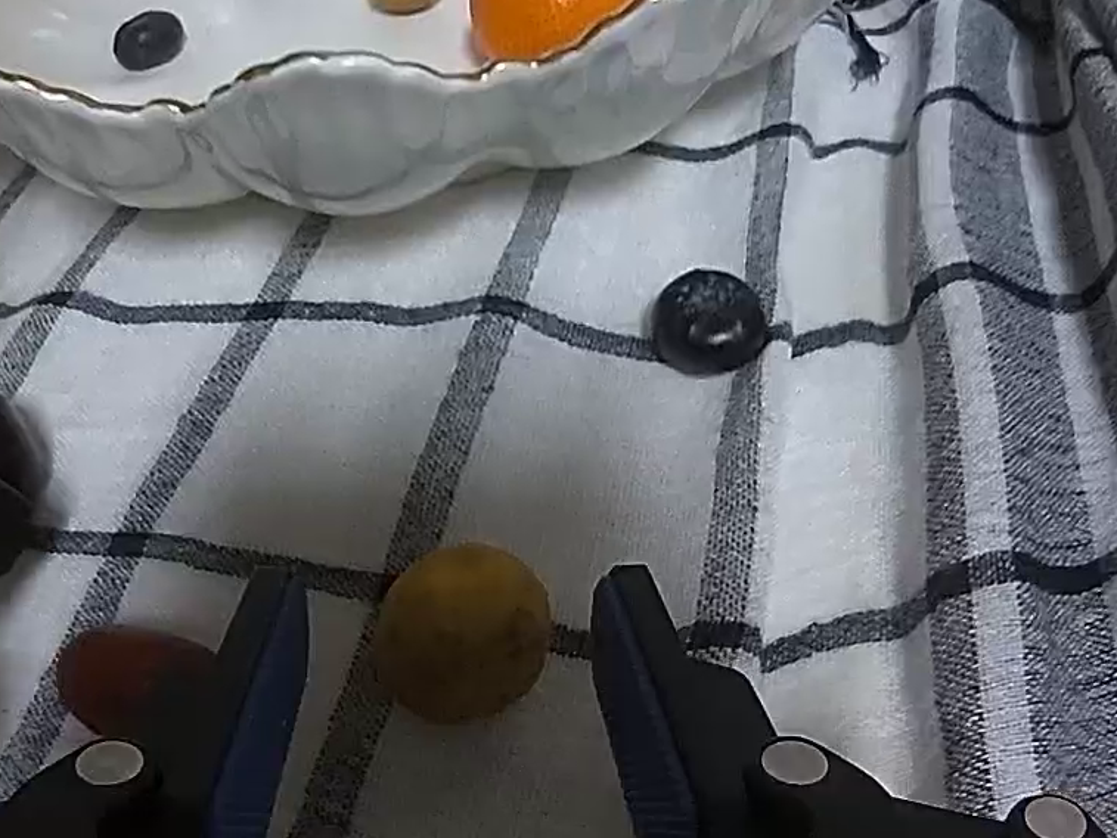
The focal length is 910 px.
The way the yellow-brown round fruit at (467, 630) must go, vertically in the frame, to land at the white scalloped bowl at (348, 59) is up.
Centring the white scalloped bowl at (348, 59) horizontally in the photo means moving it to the right.
